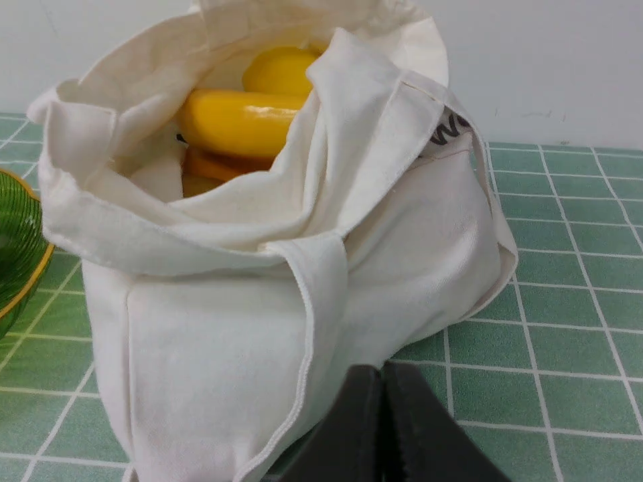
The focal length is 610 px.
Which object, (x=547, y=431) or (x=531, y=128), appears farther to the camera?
(x=531, y=128)

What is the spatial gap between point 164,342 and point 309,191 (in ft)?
0.26

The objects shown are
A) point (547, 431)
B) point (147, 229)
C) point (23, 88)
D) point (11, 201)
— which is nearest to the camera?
point (147, 229)

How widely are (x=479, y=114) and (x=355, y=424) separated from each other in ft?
1.69

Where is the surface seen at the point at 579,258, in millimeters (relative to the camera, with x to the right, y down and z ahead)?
(175, 12, 407)

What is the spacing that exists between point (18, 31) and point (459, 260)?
47.0 cm

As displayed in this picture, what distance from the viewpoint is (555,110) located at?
54.6cm

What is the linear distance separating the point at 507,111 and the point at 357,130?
356mm

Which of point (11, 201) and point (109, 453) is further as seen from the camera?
point (11, 201)

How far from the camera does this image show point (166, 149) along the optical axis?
32.4 centimetres

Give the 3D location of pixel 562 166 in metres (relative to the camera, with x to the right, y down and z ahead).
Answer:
(0.211, -0.066, 0.525)

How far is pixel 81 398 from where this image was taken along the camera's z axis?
29.8 centimetres

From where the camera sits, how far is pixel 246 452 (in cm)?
21.9

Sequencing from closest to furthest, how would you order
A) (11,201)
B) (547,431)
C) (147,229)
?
(147,229) → (547,431) → (11,201)

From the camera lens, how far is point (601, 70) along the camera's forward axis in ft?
1.70

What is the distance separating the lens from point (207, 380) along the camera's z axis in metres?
0.22

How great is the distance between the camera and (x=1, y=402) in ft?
0.97

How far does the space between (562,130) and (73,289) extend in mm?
436

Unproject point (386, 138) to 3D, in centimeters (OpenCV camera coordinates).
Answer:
(2.6, -4.1, 24.2)

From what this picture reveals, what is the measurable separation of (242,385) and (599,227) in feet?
1.08

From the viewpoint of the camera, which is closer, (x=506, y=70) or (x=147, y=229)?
(x=147, y=229)

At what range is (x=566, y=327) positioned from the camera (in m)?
0.35

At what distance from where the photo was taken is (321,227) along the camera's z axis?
24.0 centimetres
